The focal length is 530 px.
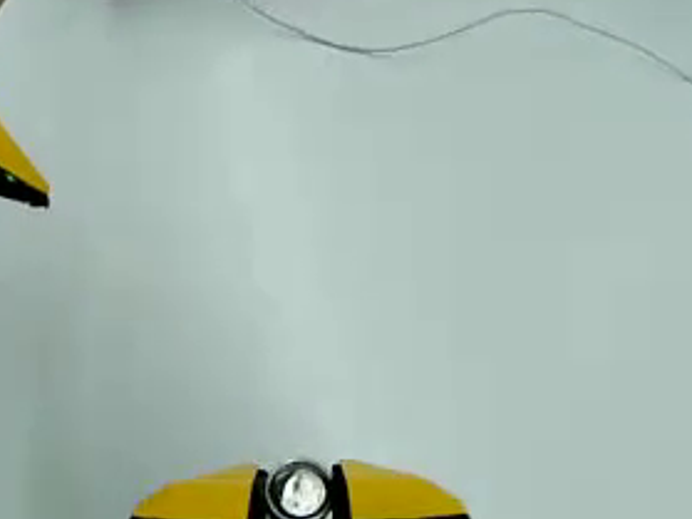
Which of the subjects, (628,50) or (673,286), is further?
(628,50)

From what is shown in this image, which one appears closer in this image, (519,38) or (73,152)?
(73,152)

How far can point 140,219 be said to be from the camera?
0.23 m

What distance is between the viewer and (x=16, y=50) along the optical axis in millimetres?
312

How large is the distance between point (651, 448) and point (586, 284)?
8.4 centimetres

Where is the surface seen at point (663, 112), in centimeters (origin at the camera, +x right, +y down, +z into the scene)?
(25.0, -10.8, 34.2)

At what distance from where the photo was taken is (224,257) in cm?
22.1

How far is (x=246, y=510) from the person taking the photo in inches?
3.29

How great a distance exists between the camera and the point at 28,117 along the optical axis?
266 mm

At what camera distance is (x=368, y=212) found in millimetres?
245

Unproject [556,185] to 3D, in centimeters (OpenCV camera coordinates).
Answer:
(11.8, -4.0, 27.3)

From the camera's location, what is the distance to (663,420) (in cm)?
19.0

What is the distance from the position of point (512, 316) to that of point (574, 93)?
0.21 m

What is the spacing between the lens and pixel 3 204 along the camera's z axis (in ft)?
0.73

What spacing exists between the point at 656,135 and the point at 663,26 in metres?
0.26

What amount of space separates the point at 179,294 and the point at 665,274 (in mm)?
241

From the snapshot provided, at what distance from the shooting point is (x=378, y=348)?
0.20 meters

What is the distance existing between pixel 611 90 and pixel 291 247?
0.29 meters

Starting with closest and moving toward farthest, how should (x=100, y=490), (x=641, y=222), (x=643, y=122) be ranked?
(x=100, y=490), (x=641, y=222), (x=643, y=122)

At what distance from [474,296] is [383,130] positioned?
0.11 metres

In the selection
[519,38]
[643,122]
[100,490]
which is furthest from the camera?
[519,38]

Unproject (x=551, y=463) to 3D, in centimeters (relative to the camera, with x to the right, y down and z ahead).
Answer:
(7.9, 7.8, 17.8)

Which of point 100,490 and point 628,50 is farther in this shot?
point 628,50
